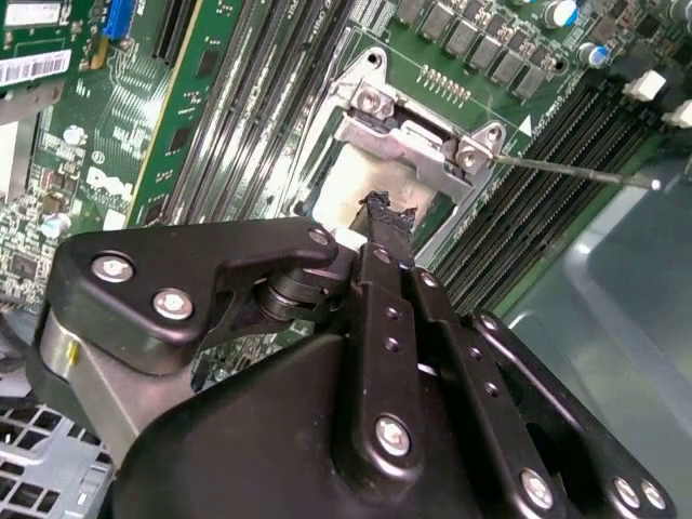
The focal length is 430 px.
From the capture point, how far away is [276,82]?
0.161 meters

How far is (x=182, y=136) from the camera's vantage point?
159mm

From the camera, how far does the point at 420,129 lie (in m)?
0.158

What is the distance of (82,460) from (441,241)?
23.0cm

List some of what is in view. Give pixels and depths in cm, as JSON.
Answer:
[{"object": "thin locking lever", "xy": [572, 171], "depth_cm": 13.1}]

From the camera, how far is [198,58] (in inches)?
5.43

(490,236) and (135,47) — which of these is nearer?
(135,47)

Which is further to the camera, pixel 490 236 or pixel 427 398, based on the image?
pixel 490 236

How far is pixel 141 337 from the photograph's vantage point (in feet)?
0.214

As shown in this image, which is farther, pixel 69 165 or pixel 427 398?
pixel 69 165

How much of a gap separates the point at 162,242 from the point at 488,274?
0.524 feet

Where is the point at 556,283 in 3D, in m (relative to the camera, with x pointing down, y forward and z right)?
(0.012, 0.197, 0.098)

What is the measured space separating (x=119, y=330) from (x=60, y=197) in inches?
6.17

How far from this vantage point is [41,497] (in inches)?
8.52

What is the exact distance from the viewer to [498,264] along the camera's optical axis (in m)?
0.201

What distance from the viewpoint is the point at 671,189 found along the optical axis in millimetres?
166

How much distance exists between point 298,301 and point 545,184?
125 mm

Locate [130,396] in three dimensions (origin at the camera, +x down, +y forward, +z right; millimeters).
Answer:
(21, 65, -33)
